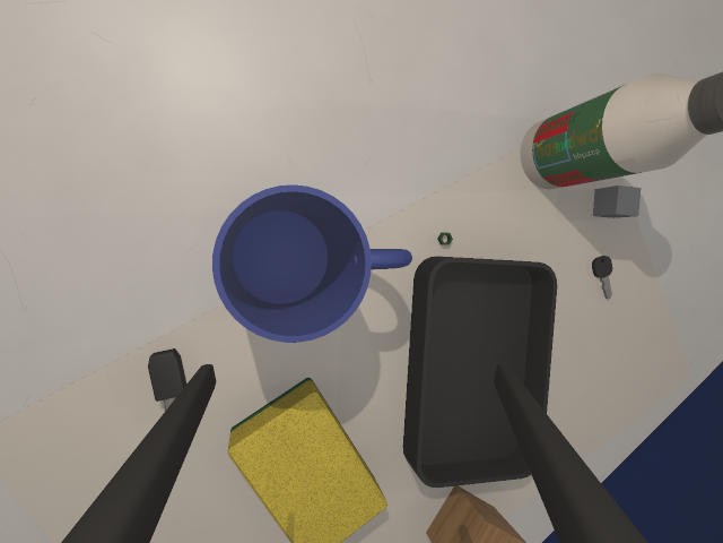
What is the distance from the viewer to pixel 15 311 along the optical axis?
0.244 meters

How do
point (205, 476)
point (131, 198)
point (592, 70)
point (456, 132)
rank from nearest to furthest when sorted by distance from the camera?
point (131, 198), point (205, 476), point (456, 132), point (592, 70)

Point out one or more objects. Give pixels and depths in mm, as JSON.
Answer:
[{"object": "block", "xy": [470, 522], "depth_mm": 298}, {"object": "sponge", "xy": [305, 467], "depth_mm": 262}, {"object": "tray", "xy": [465, 361], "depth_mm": 323}, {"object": "mug", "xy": [295, 263], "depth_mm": 282}, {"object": "key", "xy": [603, 273], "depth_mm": 352}, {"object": "plug", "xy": [166, 376], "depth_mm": 257}]

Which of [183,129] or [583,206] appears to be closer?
[183,129]

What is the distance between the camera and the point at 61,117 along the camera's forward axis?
24.4 centimetres

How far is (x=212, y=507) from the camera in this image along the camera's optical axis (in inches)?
11.10

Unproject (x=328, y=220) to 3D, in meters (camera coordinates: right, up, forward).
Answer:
(-0.019, 0.030, 0.228)

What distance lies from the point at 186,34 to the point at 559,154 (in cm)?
26.8

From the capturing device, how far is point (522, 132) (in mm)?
327

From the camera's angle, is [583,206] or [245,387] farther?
[583,206]

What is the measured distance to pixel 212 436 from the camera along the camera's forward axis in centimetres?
27.9

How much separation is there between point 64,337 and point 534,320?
341 mm

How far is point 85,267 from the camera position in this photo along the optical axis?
25.3cm

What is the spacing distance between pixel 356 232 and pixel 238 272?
0.386ft

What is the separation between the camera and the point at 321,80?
0.283 metres

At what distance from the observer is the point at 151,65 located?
10.03 inches

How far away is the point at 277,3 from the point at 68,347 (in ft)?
0.872

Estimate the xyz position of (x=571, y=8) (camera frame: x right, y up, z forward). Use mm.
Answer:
(175, 219, 331)
